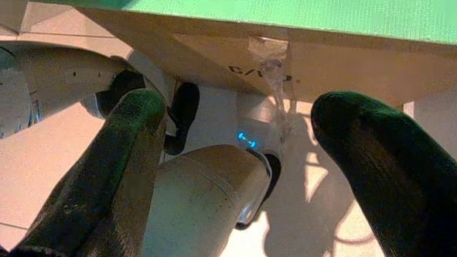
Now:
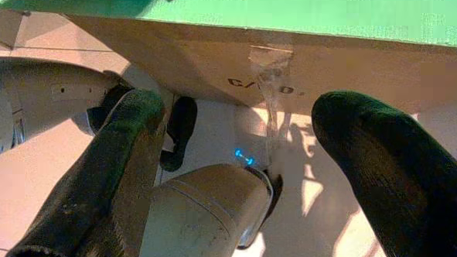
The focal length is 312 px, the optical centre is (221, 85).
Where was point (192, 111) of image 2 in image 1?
[194, 96]
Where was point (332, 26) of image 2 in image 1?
[325, 22]
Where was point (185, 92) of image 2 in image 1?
[187, 78]
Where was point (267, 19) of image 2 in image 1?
[263, 15]
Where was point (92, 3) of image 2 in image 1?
out of view
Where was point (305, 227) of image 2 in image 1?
[303, 208]
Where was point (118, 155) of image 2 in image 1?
on the gripper
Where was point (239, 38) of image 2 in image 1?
[236, 31]
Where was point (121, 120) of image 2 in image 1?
on the gripper
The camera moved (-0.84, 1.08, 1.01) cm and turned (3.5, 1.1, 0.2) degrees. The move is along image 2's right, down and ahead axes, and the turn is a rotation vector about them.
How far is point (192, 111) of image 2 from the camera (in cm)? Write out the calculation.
Match in image 1: (194, 96)
Lens distortion: small
Corrected for the turn = (194, 96) rotated by (-3.5, -1.1, -0.2) degrees = (188, 115)
Shift in x = 188 - 192 = -4 px, too small to triangulate
Estimated depth ≈ 73.7 cm
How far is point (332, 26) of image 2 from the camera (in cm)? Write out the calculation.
Match in image 1: (325, 22)
Lens distortion: small
Corrected for the turn = (325, 22) rotated by (-3.5, -1.1, -0.2) degrees = (317, 42)
Shift in y = 42 - 26 = 16 px
Pixels from centre = 42 - 85 = -43 px
Depth = (focal length × move down - pixels from centre × move ahead) / shift = (312 × 1.08 - (-43) × 1.01) / 16 = (336.96 - (-43.43)) / 16 = 380.39 / 16 = 23.8 cm
